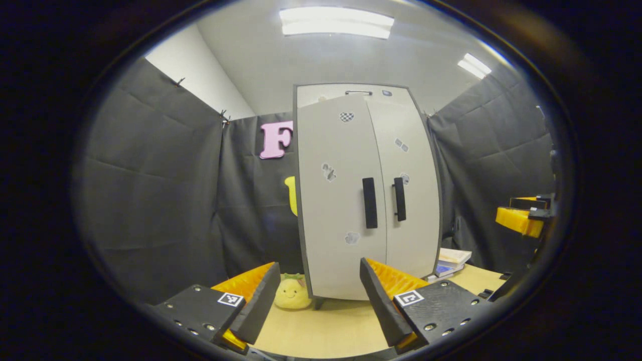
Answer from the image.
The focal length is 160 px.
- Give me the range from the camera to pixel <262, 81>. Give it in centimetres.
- 211.0 cm from the camera.
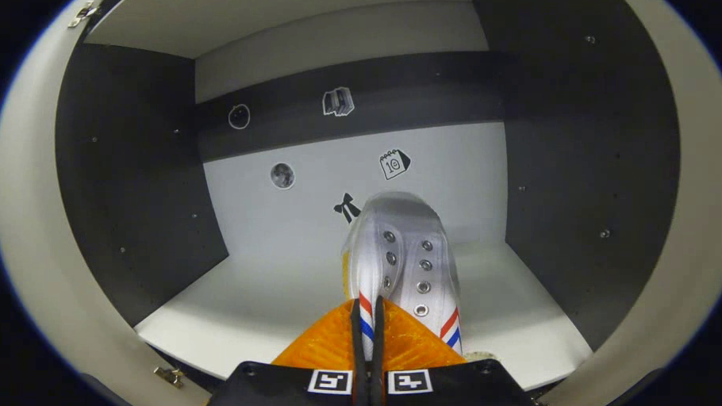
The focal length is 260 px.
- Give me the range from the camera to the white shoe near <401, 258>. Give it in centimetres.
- 15.7 cm from the camera.
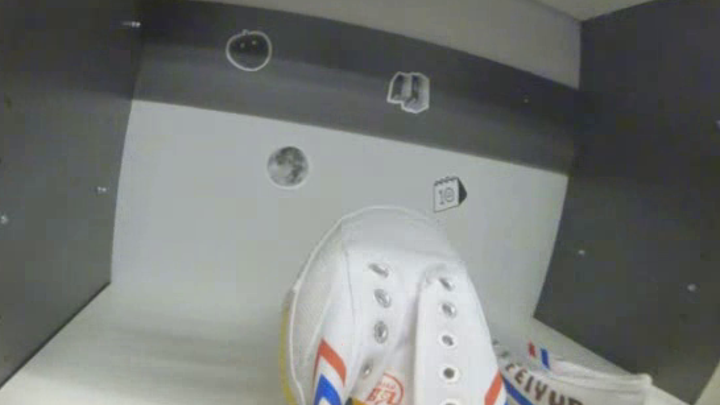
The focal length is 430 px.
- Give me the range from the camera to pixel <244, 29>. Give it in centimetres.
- 26.5 cm from the camera.
